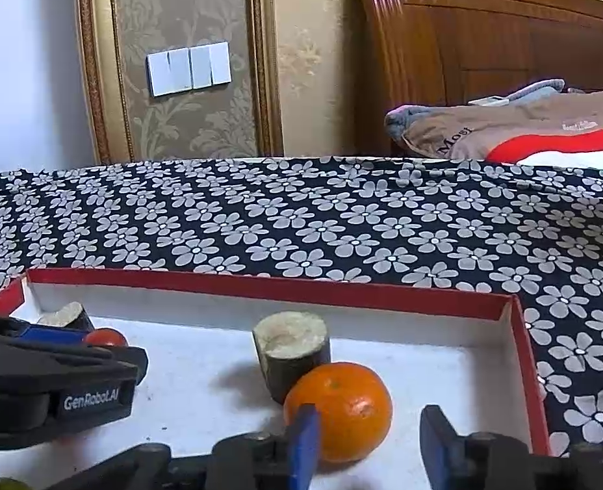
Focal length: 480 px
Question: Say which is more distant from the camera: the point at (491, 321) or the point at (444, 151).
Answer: the point at (444, 151)

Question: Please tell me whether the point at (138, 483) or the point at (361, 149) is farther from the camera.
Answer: the point at (361, 149)

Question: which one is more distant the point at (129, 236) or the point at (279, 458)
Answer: the point at (129, 236)

